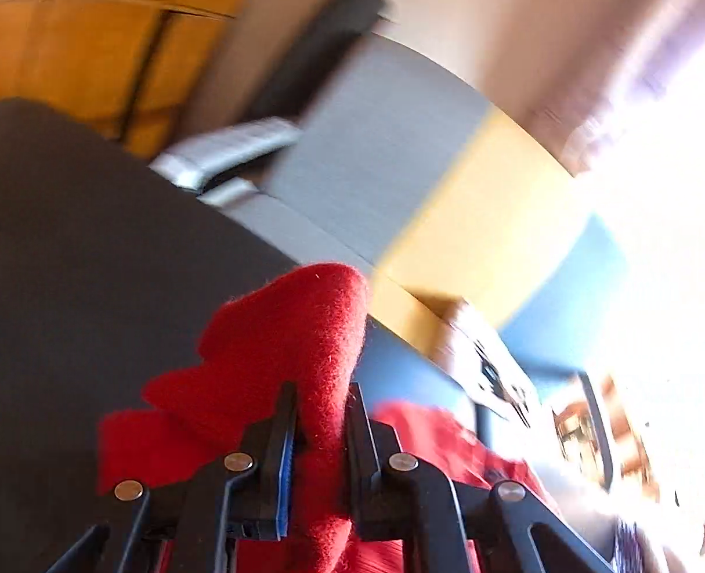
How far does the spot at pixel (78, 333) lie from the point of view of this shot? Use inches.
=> 9
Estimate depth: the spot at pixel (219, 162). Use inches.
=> 21
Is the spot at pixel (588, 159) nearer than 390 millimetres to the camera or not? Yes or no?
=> no
